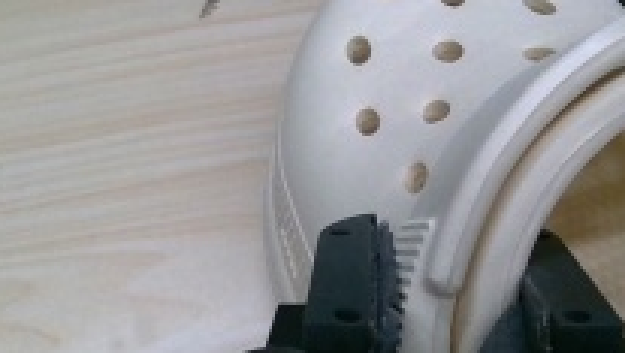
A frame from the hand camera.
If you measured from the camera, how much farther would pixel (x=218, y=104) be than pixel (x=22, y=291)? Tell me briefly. Close to 0.043 metres.
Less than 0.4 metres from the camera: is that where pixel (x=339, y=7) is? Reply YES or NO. YES
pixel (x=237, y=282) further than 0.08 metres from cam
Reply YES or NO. YES
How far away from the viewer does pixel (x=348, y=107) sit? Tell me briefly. 0.140 metres from the camera.
